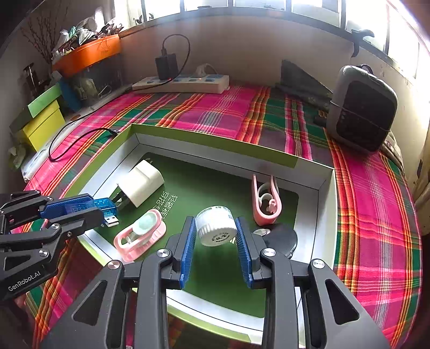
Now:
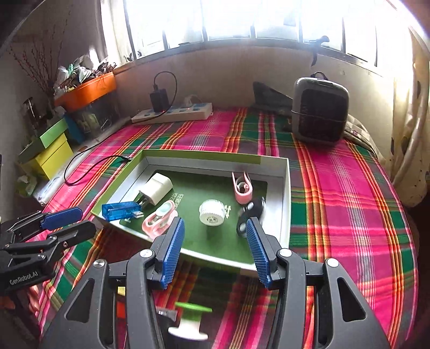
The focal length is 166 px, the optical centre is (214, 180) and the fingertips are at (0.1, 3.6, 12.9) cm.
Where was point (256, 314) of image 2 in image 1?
out of view
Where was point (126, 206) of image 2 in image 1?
[98, 205]
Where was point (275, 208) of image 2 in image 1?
[306, 237]
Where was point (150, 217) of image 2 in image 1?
[124, 232]
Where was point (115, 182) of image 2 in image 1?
[95, 164]
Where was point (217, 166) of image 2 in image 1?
[230, 160]
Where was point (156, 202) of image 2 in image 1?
[138, 204]
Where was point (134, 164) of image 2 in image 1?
[120, 142]
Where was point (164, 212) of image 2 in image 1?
[144, 230]
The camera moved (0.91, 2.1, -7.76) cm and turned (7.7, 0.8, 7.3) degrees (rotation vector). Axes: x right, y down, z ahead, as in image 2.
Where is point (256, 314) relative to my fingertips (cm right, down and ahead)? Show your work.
Match in image 1: out of view, so can't triangulate
Depth by eye ≈ 11.3 cm
Right of the camera ≈ 4.0 cm
Down from the camera ≈ 12.6 cm
From the fingertips = (right, down, depth) − fingertips = (4.0, 12.6, 11.3) − (0.1, 3.6, 12.9) = (3.9, 9.0, -1.6) cm
If I closed now, would that point be between the fingertips? no
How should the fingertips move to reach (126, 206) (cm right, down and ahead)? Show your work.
Match in image 1: (98, 205)
Lens distortion: too large to triangulate
Depth by eye ≈ 19.3 cm
Right of the camera ≈ -11.5 cm
Down from the camera ≈ 3.4 cm
From the fingertips = (right, down, depth) − fingertips = (-11.5, 3.4, 19.3) − (0.1, 3.6, 12.9) = (-11.6, -0.2, 6.4) cm
If I closed now, would that point be between the fingertips? no
